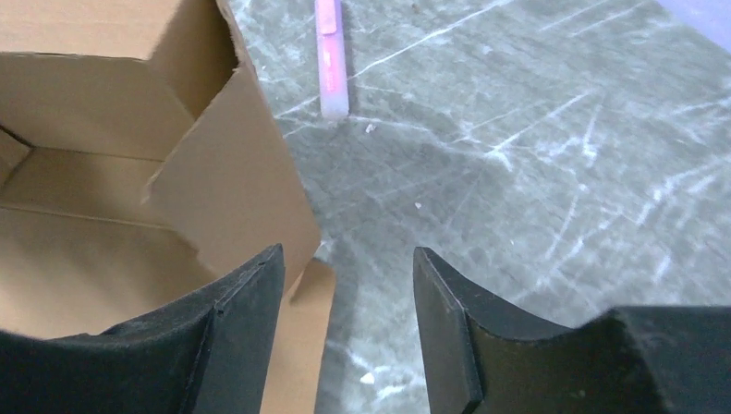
How far is it from pixel (219,296) over to pixel (477,168) in centimeters? Return JSON.
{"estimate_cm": 26}
How far is it from pixel (428,68) over to pixel (211,109) in centimeters? Return JSON.
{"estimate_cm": 24}
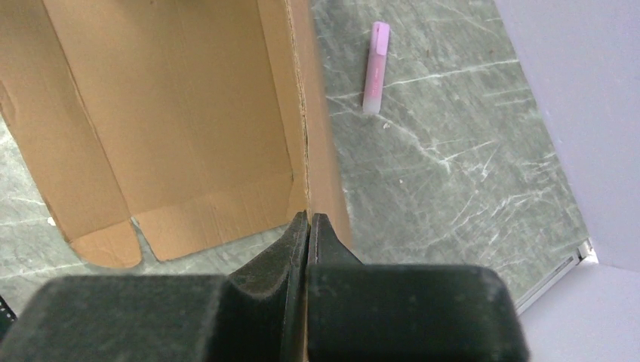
How far is it from pixel (606,157) over to pixel (53,118) in centimeters? Return JSON.
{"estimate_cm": 69}
How far is it from pixel (580,51) over to pixel (604,315) in centimeters? Return JSON.
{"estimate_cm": 38}
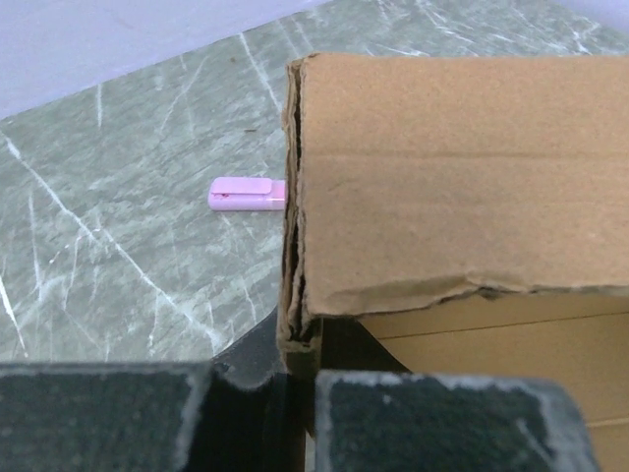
How far is it from pixel (135,242) over to pixel (613,277) in centimeters? Return JSON.
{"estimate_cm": 28}
How far is it from pixel (48,147) over to pixel (492,224) in centimeters? Return JSON.
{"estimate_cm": 38}
